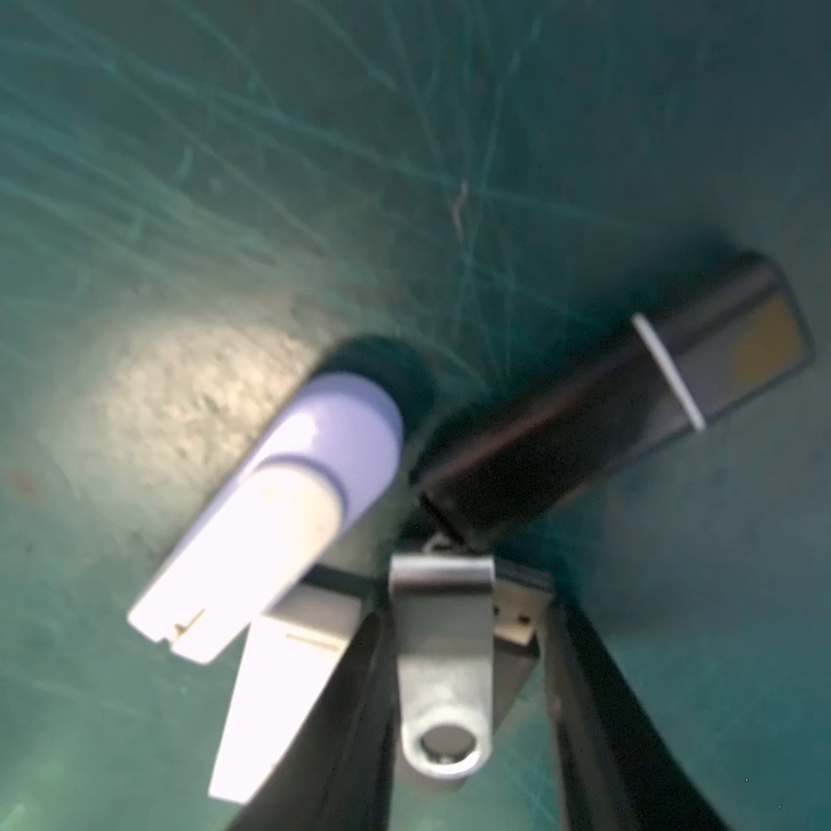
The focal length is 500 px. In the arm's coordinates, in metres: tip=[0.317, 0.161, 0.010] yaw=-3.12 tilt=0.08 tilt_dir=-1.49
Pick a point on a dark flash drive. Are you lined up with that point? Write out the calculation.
Dark flash drive: at (697, 356)
Where the gripper would land: (459, 649)
Gap right in the picture ≈ 0.032 m
Gap up in the picture ≈ 0.058 m
Picture right, in the arm's axes = (cos(yaw), sin(yaw)) = (cos(-3.12), sin(-3.12)) = (-1.000, -0.022)
Picture up, in the arm's axes = (-sin(yaw), cos(yaw)) = (0.022, -1.000)
Move = gap right · picture right + gap up · picture up = 0.032 · (-1.000, -0.022) + 0.058 · (0.022, -1.000) = (-0.031, -0.059) m
New position = tip + move = (0.317, 0.161) + (-0.031, -0.059) = (0.286, 0.102) m
Distance to move = √((-0.031)² + (-0.059)²) = 0.067 m
Lined up (within 0.02 m)? 0.067 ≥ 0.02, so no
